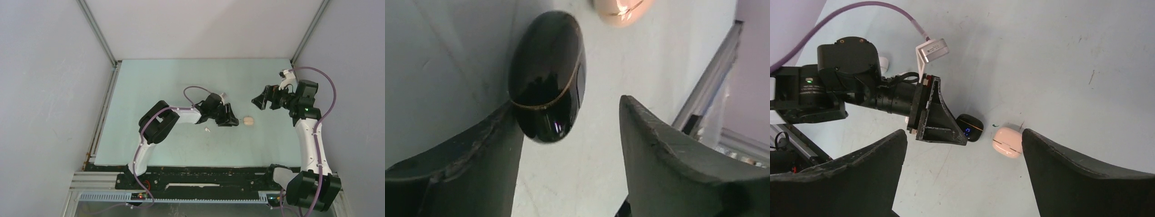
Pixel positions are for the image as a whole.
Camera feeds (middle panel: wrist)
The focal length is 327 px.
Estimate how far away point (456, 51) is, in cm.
11.6
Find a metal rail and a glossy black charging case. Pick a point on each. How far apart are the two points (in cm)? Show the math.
Metal rail: at (709, 83), depth ~ 48.7 cm
Glossy black charging case: at (548, 76), depth ~ 11.8 cm
Gap across the image ~ 21.8 cm
Depth gap = 48.7 - 11.8 = 36.9 cm
Distance = sqrt(gap across the image**2 + depth gap**2) = sqrt(21.8**2 + 36.9**2) = 42.9 cm
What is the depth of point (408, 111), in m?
0.108
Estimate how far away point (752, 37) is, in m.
0.566
